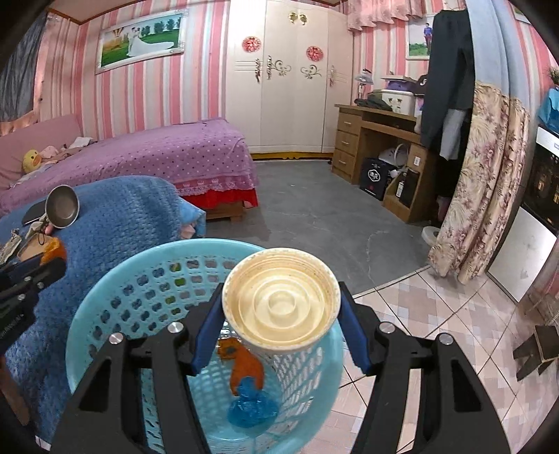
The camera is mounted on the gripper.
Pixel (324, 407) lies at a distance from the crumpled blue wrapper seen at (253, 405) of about 19 centimeters.
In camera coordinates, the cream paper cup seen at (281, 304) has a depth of 11 centimeters.
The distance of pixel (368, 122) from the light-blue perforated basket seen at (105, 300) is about 190 centimeters.
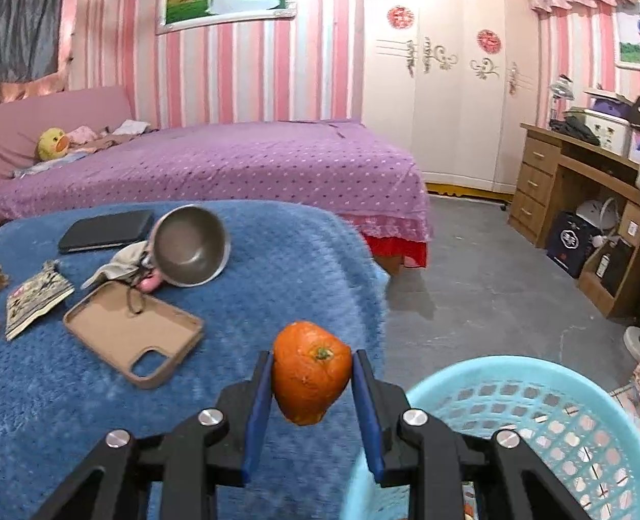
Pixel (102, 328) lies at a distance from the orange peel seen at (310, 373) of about 23 centimeters.
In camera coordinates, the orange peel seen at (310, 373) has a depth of 10 centimeters.
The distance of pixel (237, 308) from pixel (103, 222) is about 31 centimeters.
